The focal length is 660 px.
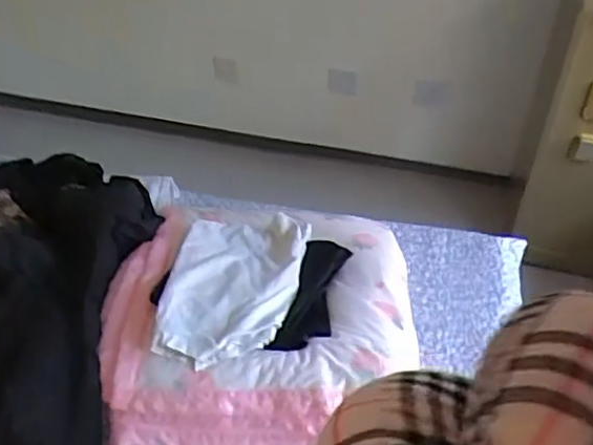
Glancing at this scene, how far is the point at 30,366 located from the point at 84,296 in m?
0.15

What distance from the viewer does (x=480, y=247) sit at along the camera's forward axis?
1350 millimetres

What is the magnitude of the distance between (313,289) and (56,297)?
42.0cm

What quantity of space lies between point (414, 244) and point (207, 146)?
1.47 meters

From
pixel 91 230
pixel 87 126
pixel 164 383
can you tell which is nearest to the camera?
pixel 164 383

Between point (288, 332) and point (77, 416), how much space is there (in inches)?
13.23

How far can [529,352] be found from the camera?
0.25 meters

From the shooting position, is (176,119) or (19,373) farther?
(176,119)

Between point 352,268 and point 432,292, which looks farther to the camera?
point 432,292

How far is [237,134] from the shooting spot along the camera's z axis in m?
2.66

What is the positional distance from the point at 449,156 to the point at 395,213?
0.37m

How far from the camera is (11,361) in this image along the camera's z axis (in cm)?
97.5

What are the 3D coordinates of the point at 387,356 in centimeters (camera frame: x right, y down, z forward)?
(13.1, 19.3, 95.5)

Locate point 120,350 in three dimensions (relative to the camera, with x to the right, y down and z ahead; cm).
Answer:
(-26.1, 18.8, 97.1)

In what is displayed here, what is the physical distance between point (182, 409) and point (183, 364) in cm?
6.1

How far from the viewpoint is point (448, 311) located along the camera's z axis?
4.018 ft

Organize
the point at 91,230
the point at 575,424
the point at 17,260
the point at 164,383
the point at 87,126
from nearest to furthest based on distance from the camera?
the point at 575,424, the point at 164,383, the point at 17,260, the point at 91,230, the point at 87,126

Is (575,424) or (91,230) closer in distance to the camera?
(575,424)

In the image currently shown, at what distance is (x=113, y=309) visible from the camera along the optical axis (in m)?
1.03

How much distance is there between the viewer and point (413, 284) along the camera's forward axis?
1.29m

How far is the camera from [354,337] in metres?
0.97

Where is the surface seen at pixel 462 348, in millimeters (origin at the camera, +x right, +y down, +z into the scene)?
(287, 219, 1151)

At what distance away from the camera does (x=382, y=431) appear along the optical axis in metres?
0.29
